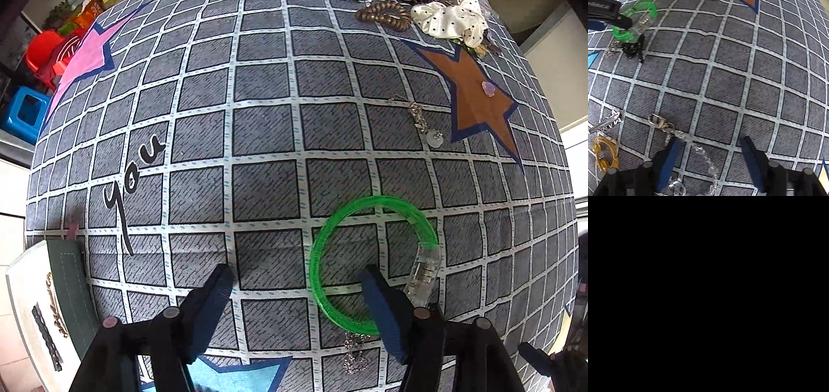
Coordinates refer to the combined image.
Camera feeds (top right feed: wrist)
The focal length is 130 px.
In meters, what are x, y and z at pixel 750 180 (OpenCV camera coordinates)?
(0.048, 0.093, 0.119)

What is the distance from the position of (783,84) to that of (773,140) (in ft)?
0.228

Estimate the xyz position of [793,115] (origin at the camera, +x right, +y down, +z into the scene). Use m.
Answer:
(0.108, 0.020, 0.135)

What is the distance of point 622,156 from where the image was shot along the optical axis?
120 millimetres

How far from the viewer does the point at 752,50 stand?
15.1 centimetres

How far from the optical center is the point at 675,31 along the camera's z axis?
15.5 cm

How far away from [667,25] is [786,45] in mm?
177

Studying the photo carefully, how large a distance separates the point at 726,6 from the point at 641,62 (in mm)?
156

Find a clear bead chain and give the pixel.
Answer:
(701,152)

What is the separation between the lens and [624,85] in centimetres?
13.9

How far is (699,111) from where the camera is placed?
5.27 inches

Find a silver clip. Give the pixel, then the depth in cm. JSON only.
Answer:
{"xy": [607, 122], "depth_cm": 12.7}

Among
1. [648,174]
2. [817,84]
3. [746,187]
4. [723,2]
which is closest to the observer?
[648,174]

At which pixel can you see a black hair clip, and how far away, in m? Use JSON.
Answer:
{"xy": [633, 48], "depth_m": 0.140}

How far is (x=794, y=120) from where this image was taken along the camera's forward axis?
134 millimetres

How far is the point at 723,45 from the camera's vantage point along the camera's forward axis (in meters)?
0.151

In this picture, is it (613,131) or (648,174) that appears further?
(613,131)

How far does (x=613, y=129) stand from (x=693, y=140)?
107 millimetres

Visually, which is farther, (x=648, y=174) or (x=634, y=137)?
(x=634, y=137)

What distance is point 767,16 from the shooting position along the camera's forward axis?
0.166 metres
